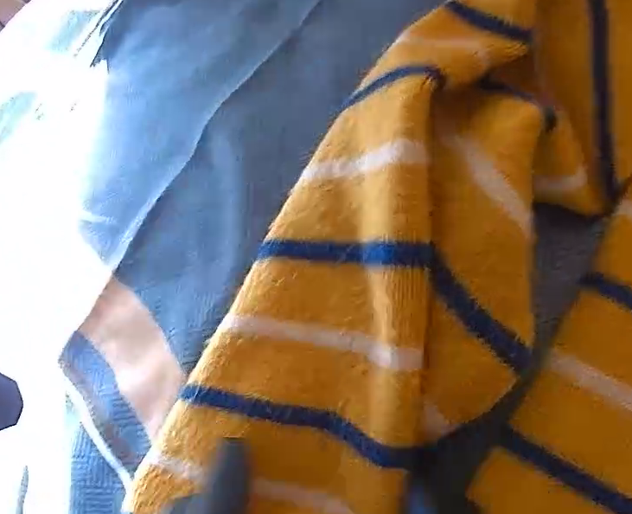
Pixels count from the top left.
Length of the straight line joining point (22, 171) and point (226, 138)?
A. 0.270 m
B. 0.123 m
B.
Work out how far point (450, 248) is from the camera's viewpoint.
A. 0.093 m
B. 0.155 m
A.
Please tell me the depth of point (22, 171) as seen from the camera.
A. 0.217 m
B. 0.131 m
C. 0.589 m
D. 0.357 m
A.
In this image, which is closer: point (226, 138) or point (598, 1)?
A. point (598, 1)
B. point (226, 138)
A.
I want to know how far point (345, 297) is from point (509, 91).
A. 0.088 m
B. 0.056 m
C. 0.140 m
B.
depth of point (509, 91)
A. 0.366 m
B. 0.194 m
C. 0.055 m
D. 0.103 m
D.
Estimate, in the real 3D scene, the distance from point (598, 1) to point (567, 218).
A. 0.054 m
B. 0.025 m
A.
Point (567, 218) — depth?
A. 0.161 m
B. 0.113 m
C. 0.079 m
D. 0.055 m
B.
